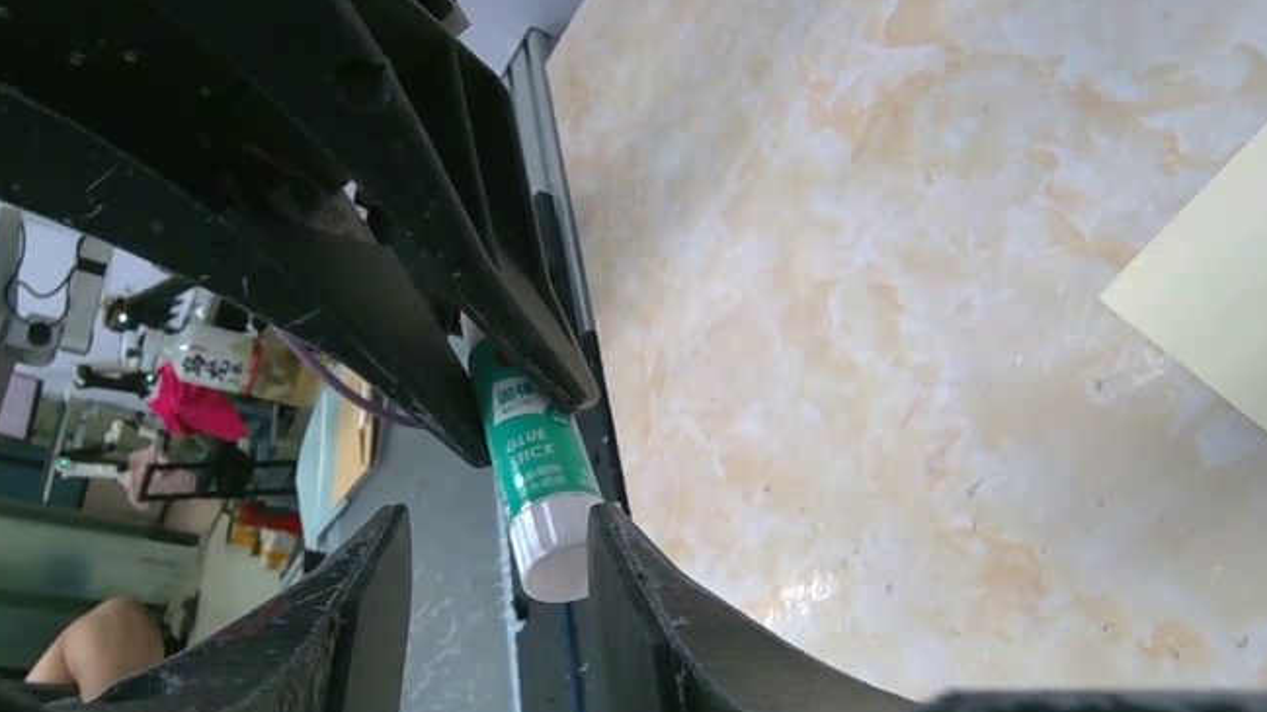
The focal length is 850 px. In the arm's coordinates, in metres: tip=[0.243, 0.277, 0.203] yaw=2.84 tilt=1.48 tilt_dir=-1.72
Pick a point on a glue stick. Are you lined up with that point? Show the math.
Glue stick: at (537, 451)
Going straight down, the gripper lands at: (540, 529)
Offset right in the picture ~ -0.003 m
Offset up in the picture ~ 0.018 m
Picture right, in the arm's axes = (cos(yaw), sin(yaw)) = (cos(2.84), sin(2.84)) = (-0.955, 0.297)
Picture up, in the arm's axes = (-sin(yaw), cos(yaw)) = (-0.297, -0.955)
Move = offset right * picture right + offset up * picture up = -0.003 * (-0.955, 0.297) + 0.018 * (-0.297, -0.955) = (-0.002, -0.018) m
Goal = tip + move = (0.243, 0.277) + (-0.002, -0.018) = (0.241, 0.259) m
Length of the move = sqrt((-0.002)**2 + (-0.018)**2) = 0.018 m
Lined up (within 0.02 m)? 0.018 < 0.02, so yes
